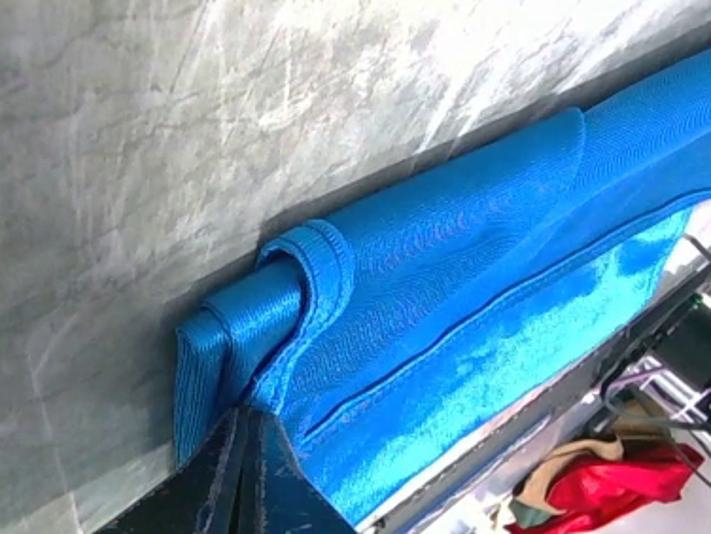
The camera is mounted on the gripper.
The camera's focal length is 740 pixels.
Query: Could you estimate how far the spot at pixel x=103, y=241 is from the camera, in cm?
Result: It's roughly 9.0 cm from the lens.
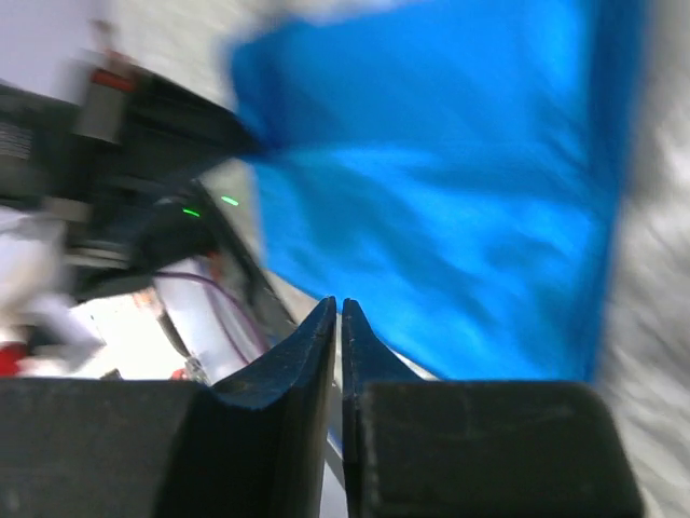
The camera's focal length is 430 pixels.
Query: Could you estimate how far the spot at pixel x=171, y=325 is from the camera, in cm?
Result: It's roughly 96.9 cm from the lens.
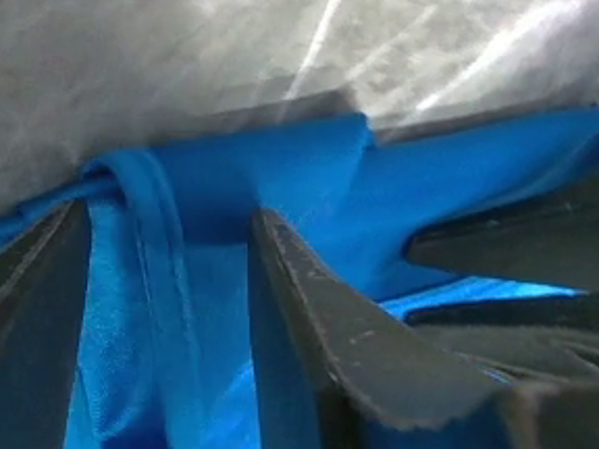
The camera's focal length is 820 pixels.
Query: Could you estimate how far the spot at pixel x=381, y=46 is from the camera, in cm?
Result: It's roughly 18.4 cm from the lens.
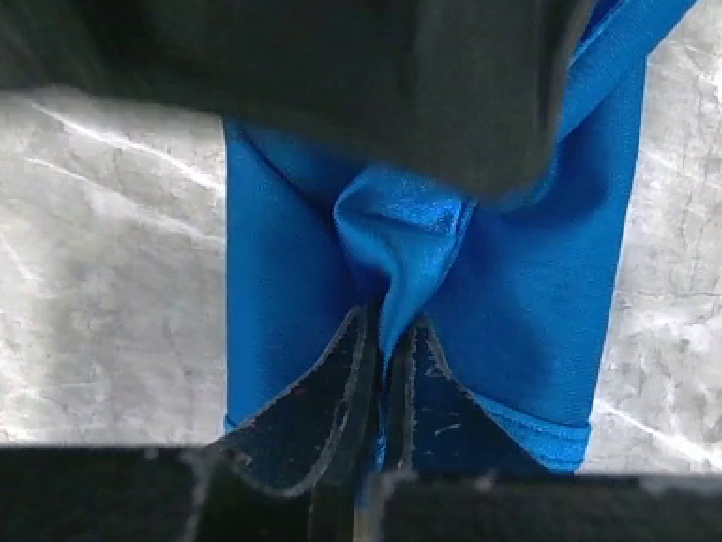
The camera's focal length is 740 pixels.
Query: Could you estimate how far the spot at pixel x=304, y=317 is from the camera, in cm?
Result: It's roughly 15.9 cm from the lens.
